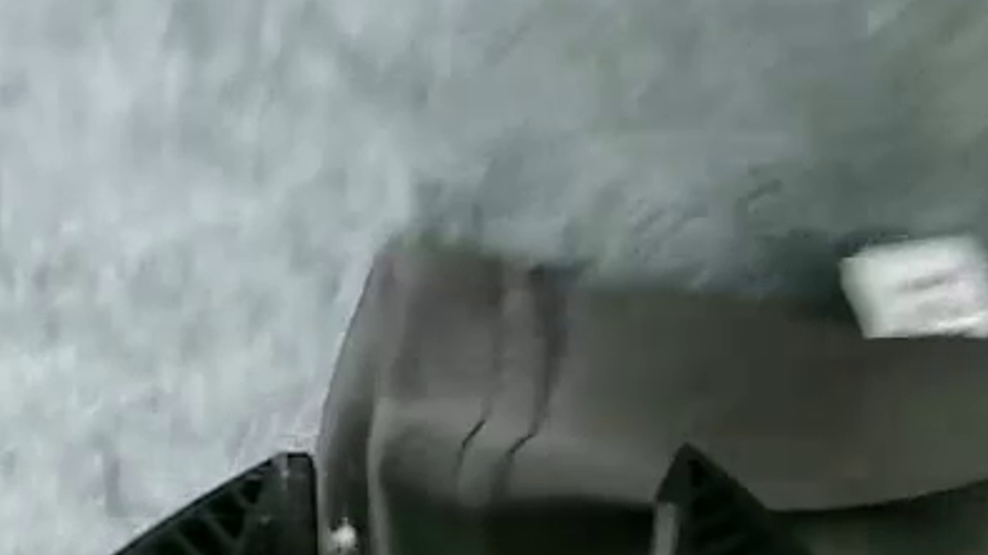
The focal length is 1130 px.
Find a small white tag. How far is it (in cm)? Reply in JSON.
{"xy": [929, 286], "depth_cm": 15.5}
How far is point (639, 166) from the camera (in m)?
0.15
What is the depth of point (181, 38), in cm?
14.3
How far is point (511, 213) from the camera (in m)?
0.15
